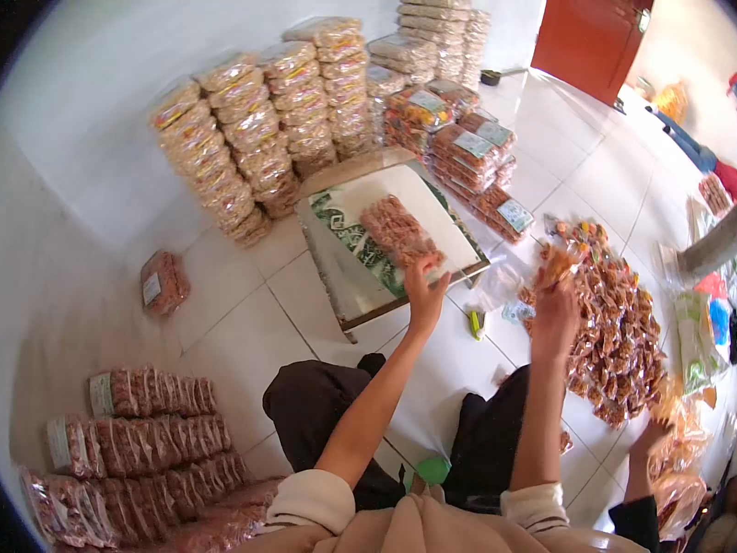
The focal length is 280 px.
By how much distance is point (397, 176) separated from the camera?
771mm

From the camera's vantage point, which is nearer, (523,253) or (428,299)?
(428,299)

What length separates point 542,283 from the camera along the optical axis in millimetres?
330

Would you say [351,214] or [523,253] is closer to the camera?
[351,214]

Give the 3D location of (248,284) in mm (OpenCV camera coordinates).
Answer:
(-402, 23, 889)

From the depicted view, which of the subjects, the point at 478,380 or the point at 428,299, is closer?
the point at 428,299

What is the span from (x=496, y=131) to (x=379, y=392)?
2.834ft

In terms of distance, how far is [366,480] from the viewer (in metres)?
0.423

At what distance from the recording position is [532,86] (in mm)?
1437

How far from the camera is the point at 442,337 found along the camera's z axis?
0.750 m

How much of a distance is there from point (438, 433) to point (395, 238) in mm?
520

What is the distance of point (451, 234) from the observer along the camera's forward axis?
687 millimetres

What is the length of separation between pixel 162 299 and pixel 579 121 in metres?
2.325

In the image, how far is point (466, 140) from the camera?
75.3 cm

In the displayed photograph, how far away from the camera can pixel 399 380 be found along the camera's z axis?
36.3 centimetres

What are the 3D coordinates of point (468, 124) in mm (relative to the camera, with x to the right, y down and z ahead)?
(340, -538, 842)

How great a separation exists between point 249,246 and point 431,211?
2.022 feet

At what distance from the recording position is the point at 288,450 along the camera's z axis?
33.8cm

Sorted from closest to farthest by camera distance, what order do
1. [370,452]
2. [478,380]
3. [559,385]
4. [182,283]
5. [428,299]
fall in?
[559,385]
[370,452]
[428,299]
[478,380]
[182,283]

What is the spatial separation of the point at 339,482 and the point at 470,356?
56.9 cm

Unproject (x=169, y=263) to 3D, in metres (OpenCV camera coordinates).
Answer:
(-0.754, -0.057, 0.871)

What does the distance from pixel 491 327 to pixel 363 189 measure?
0.527 meters

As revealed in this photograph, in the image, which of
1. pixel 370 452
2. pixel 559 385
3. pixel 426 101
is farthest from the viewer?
pixel 426 101
